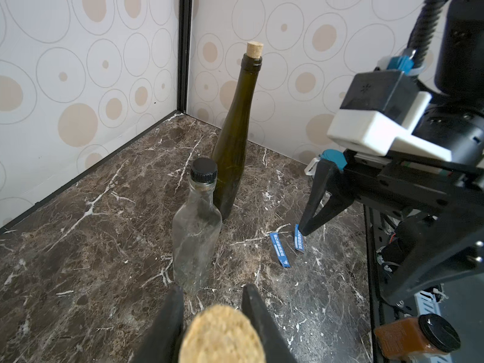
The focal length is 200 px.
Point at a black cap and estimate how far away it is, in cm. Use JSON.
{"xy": [205, 169], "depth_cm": 20.4}
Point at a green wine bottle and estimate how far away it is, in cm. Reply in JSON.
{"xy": [229, 153], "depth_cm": 36.8}
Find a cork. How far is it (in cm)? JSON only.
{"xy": [253, 46], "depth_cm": 27.3}
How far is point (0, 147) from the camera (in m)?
0.385
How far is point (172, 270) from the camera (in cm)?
40.0
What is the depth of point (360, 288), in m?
0.430
